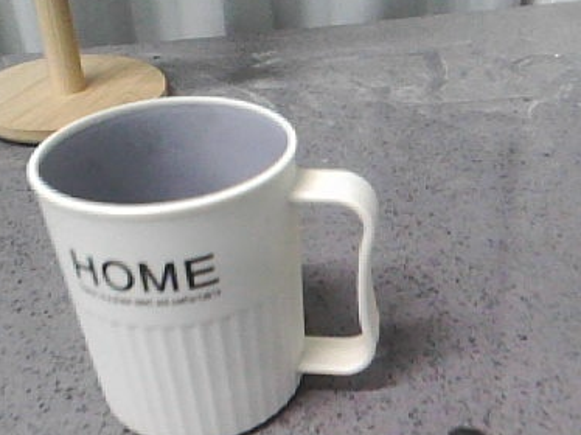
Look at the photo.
Question: Width across the cup at (190,224), please. Report lengths in millimetres. Number only.
Answer: 102

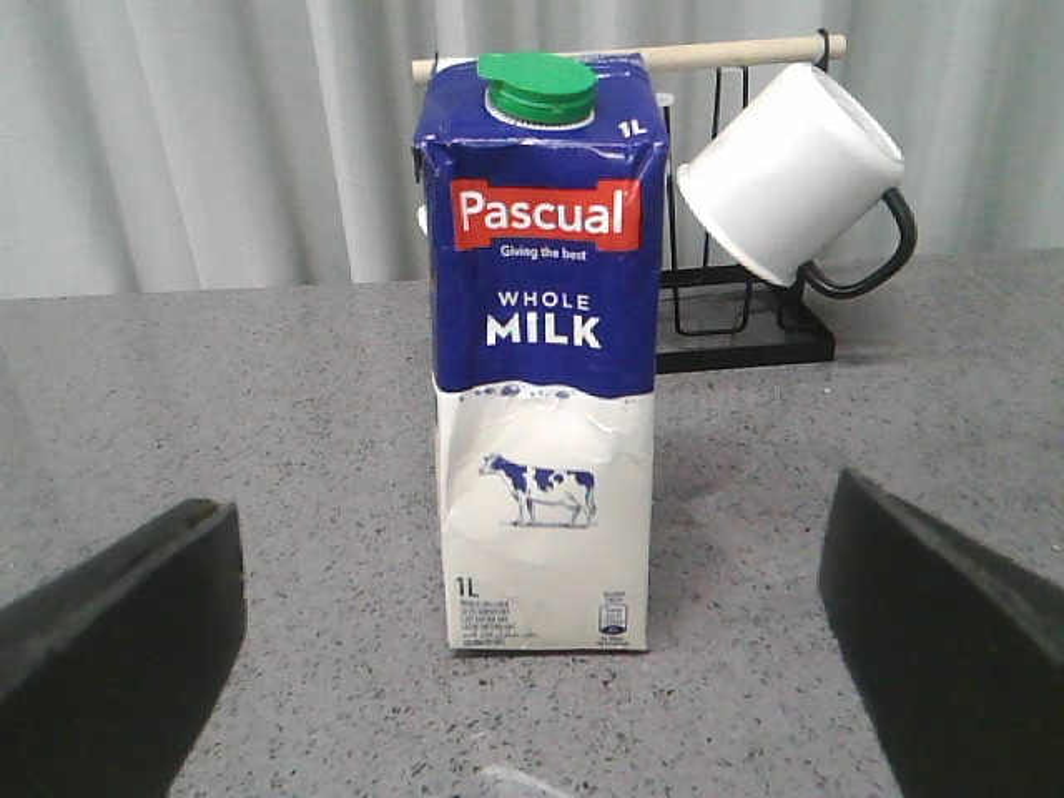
Question: Width across the milk carton, please. Report lengths in millimetres. Number only.
Answer: 68

